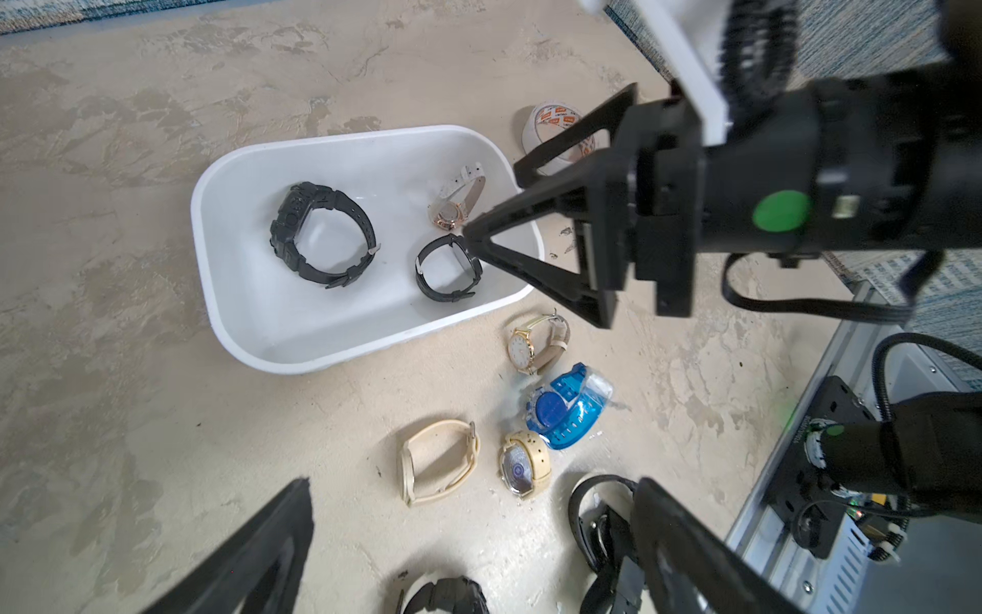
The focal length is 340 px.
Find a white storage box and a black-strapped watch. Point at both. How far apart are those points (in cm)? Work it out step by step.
White storage box: pixel (291, 327), depth ≈ 27.3 cm
Black-strapped watch: pixel (308, 197), depth ≈ 27.0 cm
Gap across the image ≈ 9.7 cm
Depth gap = 27.3 − 27.0 = 0.3 cm
Straight-line distance = √(gap across the image² + depth gap²) = √(9.7² + 0.3²) = 9.7 cm
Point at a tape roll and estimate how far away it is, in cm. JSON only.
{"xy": [554, 116], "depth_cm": 42.4}
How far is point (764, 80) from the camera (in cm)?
10.9
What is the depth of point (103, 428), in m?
0.224
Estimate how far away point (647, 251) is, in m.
0.126
